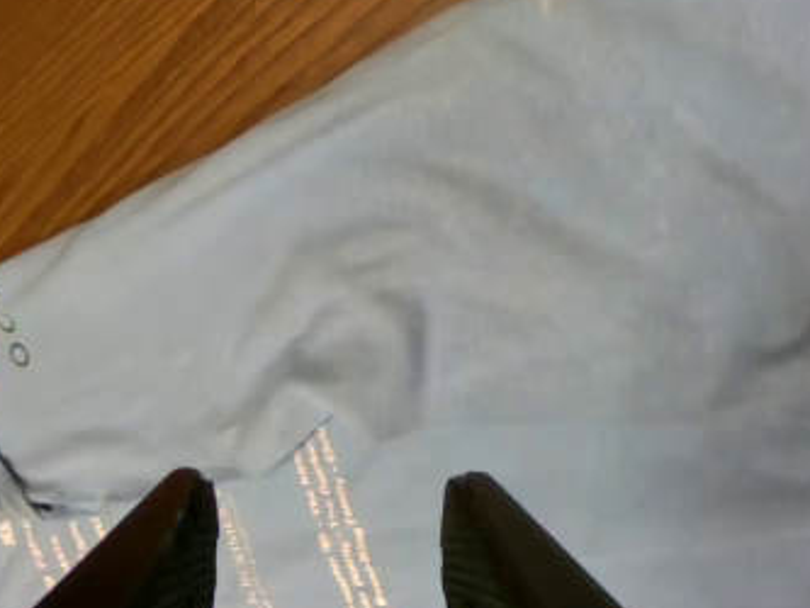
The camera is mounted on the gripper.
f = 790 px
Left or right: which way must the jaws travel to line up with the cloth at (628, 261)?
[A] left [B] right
[B]
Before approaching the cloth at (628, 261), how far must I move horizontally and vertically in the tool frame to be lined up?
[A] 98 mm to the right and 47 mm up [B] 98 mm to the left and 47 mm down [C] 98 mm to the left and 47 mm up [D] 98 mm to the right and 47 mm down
[D]
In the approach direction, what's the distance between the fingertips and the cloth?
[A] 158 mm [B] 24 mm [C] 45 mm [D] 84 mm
[A]
